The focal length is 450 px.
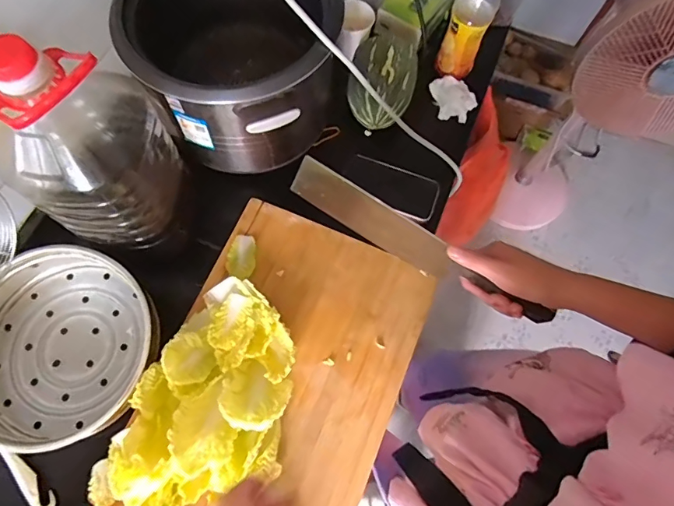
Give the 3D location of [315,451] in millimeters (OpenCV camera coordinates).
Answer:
(-26, 241, 565)

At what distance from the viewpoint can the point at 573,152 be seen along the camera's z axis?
1550mm

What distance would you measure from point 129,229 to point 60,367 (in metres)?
0.23

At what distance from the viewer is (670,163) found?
4.797ft

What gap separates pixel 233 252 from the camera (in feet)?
2.09

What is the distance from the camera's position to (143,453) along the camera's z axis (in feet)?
1.66

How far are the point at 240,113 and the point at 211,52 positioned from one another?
257 millimetres

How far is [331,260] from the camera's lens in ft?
2.12

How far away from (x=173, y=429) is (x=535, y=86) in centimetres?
132.9

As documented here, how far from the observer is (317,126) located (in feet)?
2.16

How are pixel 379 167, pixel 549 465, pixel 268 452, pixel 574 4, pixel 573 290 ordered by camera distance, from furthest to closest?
pixel 574 4
pixel 379 167
pixel 268 452
pixel 573 290
pixel 549 465

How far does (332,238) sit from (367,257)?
0.06m

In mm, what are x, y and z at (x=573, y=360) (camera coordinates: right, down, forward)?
(244, 110, 480)

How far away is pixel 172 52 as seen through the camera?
703 mm

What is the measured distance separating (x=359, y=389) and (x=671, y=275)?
123.3 centimetres

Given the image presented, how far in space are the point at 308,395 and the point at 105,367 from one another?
274 millimetres

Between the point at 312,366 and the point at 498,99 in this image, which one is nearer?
the point at 312,366

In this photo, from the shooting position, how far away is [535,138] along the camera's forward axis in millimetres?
1447

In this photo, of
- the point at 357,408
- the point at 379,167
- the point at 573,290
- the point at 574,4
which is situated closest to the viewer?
the point at 573,290

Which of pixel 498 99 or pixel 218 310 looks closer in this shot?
pixel 218 310

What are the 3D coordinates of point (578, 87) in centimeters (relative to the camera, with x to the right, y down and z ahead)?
(48.6, -33.4, 89.9)

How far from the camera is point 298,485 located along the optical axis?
1.806ft

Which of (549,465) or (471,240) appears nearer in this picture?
(549,465)
